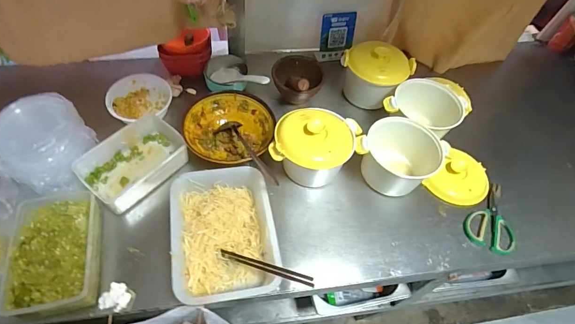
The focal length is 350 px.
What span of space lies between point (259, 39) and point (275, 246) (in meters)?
0.762

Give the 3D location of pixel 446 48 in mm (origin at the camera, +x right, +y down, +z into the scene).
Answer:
(500, -361, 1130)

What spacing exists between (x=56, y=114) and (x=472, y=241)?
0.971 meters

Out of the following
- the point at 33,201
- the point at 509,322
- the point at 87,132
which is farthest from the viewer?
the point at 509,322

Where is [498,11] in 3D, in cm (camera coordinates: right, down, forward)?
(59.9, -42.8, 102.1)

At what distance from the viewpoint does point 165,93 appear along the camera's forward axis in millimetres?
988

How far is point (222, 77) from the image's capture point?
1.028 meters

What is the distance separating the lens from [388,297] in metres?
0.974

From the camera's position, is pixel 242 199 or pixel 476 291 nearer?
pixel 242 199

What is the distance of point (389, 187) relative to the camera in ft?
2.855

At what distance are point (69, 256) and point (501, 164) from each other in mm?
1432

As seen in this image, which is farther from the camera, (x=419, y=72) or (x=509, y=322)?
(x=509, y=322)

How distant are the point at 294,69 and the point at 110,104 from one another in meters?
0.516

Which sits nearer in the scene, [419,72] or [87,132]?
[87,132]

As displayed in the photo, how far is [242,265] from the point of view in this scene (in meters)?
0.724

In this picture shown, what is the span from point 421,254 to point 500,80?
945mm

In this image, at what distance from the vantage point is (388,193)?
876 mm

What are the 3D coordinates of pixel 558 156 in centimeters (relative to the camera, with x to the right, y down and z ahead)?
(90.7, -1.9, 122.7)

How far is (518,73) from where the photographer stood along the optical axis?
1353 mm

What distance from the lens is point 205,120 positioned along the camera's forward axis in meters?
0.891

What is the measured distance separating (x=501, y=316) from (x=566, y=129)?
80.0 cm

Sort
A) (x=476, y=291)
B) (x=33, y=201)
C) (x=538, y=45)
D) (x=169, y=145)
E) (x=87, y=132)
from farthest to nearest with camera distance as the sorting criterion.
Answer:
(x=538, y=45) > (x=476, y=291) > (x=169, y=145) > (x=87, y=132) > (x=33, y=201)

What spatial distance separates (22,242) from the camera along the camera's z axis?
661 millimetres
